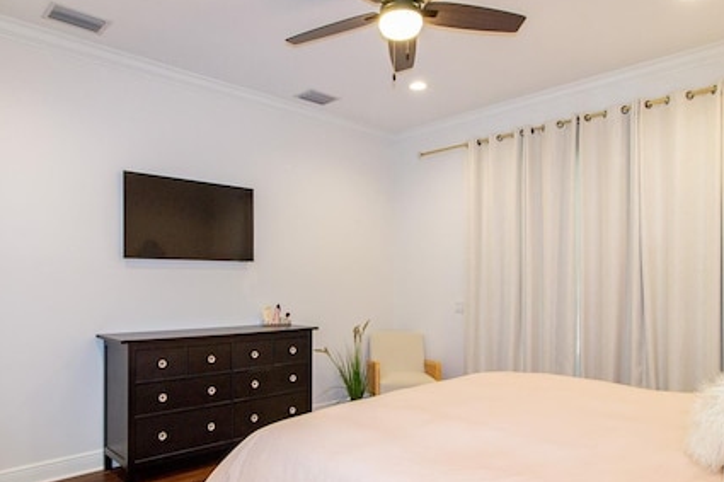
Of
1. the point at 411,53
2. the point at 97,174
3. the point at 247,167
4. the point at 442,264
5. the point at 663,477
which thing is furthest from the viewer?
the point at 442,264

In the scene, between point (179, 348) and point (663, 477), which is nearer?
point (663, 477)

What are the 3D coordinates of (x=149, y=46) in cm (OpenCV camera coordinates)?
(-140, -126, 338)

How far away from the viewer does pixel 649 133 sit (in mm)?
3878

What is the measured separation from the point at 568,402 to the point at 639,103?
2.65m

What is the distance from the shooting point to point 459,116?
4.96m

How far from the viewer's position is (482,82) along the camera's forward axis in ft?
13.6

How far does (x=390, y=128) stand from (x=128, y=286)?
3.03 meters

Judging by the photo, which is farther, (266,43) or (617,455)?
(266,43)

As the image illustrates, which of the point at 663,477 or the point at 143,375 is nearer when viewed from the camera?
the point at 663,477

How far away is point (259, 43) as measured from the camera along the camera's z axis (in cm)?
339

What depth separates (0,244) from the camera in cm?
292

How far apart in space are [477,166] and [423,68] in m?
1.20

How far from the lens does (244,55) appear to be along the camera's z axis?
3.56 metres

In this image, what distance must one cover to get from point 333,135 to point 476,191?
4.67ft

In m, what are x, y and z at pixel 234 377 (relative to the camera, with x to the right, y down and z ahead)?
(-0.90, 0.96, 3.49)

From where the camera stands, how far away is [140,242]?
3.49 meters

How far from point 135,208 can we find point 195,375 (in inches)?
48.2

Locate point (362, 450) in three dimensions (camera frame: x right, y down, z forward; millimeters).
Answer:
(-2, 648, 1539)

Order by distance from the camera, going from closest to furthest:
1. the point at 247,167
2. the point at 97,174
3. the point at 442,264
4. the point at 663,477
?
the point at 663,477
the point at 97,174
the point at 247,167
the point at 442,264

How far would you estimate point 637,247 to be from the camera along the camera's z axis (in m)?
3.84

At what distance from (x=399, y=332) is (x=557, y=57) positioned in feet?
8.69

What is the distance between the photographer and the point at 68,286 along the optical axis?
3181mm
